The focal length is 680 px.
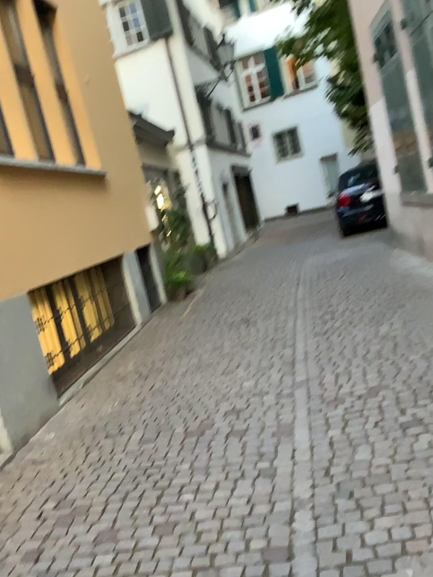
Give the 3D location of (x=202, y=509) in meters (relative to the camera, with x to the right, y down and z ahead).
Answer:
(-0.06, 1.03, 3.13)

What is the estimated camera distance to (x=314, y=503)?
2.99 metres

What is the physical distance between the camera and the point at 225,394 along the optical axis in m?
4.93

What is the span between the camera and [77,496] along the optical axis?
354 cm

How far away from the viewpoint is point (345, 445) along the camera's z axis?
140 inches

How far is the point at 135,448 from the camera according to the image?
4.13m

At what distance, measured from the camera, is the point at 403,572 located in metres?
2.32

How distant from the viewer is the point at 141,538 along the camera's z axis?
9.69 ft

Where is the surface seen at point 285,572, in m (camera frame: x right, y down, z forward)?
(0.26, 1.05, 2.48)

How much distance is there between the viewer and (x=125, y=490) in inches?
138

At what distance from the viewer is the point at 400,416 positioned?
376 cm
